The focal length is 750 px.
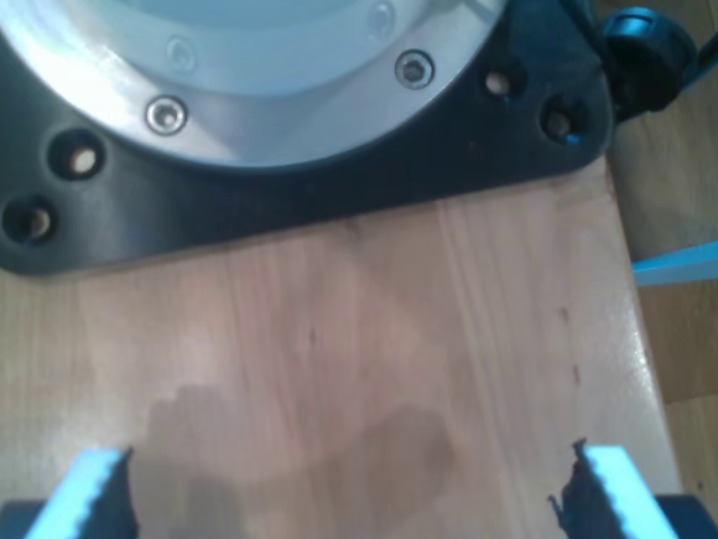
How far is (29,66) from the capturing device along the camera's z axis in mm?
157

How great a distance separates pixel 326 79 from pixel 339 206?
0.04m

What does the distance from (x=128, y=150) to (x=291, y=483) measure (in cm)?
8.2

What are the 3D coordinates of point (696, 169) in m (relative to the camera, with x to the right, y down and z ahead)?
(0.436, -0.129, 0.978)

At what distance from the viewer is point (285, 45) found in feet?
0.36

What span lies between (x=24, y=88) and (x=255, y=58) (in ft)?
0.27

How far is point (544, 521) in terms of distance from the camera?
0.18 m

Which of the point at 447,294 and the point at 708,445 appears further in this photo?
the point at 708,445

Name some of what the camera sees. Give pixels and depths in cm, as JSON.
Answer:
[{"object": "black arm base plate", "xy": [280, 200], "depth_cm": 16.1}]

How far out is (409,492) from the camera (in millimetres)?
176

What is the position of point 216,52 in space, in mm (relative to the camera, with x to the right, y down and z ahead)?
(-21, -32, 113)

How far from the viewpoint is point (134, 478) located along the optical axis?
0.565 feet

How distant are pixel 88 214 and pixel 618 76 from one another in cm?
12.6

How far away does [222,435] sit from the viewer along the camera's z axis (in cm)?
17.4

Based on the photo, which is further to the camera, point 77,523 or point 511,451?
point 511,451

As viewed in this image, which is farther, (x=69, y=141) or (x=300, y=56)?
(x=69, y=141)

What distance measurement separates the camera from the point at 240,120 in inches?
5.85

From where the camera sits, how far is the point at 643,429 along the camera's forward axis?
0.588ft
